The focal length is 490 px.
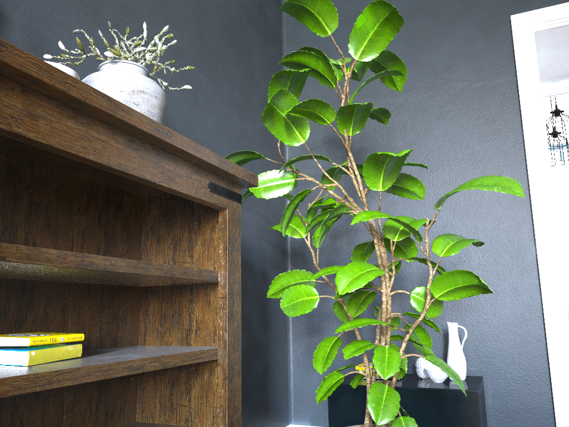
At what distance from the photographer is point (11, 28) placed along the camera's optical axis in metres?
1.38

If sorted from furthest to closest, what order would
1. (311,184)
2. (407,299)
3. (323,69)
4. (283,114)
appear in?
(311,184) → (407,299) → (323,69) → (283,114)

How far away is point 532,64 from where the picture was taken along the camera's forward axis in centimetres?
260

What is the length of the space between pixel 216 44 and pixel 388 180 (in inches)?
48.6

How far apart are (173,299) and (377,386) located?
707 millimetres

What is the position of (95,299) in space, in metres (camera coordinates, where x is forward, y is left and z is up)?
(1.51, 0.58, -0.24)

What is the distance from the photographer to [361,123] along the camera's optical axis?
1.80 meters

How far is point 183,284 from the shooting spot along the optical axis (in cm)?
163

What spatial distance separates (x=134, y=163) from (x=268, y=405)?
184 centimetres

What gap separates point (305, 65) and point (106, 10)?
2.44ft

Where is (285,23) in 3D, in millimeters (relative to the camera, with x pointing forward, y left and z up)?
(3298, -9, 1323)

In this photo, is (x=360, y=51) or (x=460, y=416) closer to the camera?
(x=360, y=51)

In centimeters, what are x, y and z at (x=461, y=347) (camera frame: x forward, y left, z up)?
(231, -83, -59)

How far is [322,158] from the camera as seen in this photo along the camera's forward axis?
1.85 m

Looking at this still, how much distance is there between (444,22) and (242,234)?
171cm

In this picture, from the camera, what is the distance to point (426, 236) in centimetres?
159

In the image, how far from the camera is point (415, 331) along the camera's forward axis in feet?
5.75

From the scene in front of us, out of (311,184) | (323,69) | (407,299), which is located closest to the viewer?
(323,69)

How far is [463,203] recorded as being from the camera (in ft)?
8.72

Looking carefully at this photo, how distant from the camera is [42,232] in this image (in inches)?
53.4

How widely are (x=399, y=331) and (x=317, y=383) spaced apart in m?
0.57

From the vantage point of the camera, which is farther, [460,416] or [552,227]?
[552,227]

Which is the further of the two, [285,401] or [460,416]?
[285,401]
